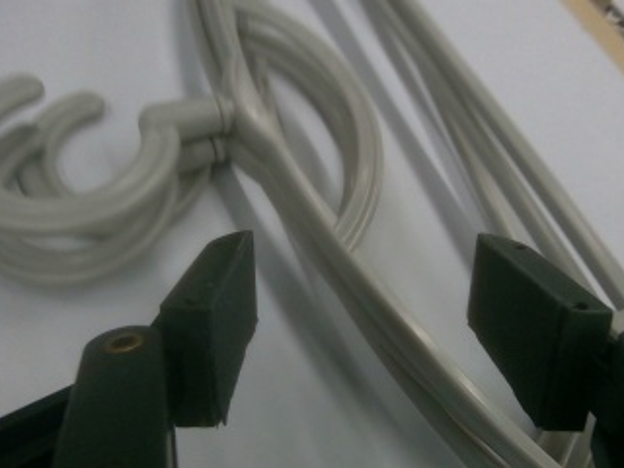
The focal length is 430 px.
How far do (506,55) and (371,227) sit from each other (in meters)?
0.179

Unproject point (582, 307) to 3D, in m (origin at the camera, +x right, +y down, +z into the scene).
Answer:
(0.046, 0.013, 0.071)

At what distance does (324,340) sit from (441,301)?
0.056 m

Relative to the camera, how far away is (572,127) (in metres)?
0.260

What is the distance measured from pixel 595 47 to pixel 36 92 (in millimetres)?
367

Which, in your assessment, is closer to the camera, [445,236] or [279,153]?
[279,153]

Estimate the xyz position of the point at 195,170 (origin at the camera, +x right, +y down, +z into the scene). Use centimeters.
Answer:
(-4.5, -2.5, 16.6)

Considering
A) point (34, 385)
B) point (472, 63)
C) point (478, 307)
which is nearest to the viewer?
point (478, 307)

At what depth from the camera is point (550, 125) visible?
10.05 inches

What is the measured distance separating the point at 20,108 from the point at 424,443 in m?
0.192

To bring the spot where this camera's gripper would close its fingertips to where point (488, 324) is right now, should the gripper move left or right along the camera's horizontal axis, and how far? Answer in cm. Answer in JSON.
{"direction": "right", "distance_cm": 2.7}

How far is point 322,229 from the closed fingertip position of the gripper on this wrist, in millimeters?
35

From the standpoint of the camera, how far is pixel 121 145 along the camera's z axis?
172mm

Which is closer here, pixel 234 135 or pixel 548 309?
pixel 548 309

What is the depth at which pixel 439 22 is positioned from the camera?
0.272 m

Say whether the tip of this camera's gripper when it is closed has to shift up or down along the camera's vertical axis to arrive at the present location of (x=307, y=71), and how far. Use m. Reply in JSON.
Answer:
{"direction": "up", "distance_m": 0.083}

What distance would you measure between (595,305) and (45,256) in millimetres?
153

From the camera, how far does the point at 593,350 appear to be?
7.0 centimetres

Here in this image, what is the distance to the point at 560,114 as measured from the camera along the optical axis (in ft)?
0.866

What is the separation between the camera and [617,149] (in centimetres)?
26.3

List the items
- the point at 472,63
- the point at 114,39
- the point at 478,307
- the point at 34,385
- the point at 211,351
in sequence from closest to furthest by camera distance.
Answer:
the point at 211,351 < the point at 478,307 < the point at 34,385 < the point at 114,39 < the point at 472,63

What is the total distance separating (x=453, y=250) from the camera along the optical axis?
193mm

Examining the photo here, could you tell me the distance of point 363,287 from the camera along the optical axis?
13.6cm

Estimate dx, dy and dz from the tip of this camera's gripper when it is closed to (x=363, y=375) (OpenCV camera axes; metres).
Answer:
(0.007, 0.046, 0.044)

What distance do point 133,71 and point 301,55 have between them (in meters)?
0.075

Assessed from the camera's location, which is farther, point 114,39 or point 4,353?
point 114,39

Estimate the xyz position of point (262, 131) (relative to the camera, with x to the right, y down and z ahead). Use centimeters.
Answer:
(-1.7, -3.6, 14.8)
